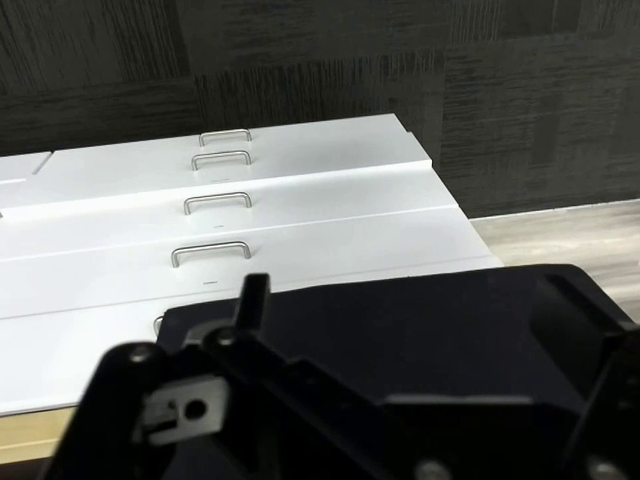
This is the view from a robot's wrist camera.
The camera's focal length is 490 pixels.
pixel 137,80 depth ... 1.16 m
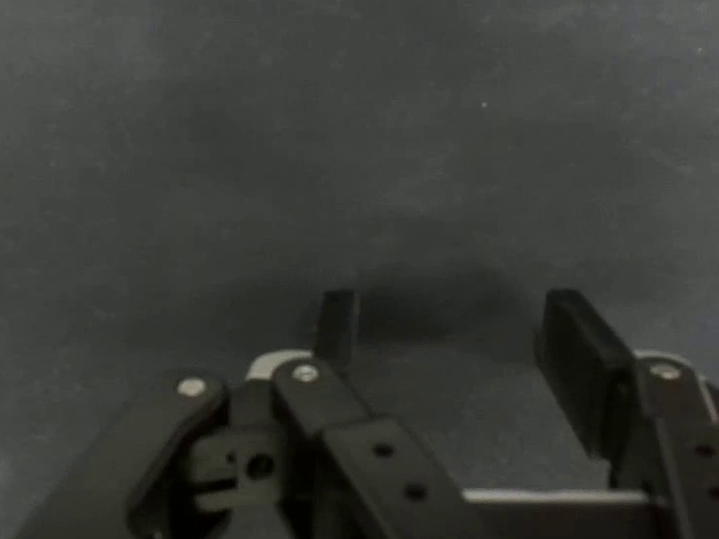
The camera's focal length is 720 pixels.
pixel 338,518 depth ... 0.10 m
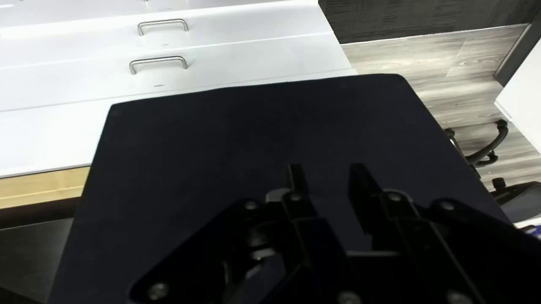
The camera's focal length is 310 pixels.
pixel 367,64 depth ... 1.49 m
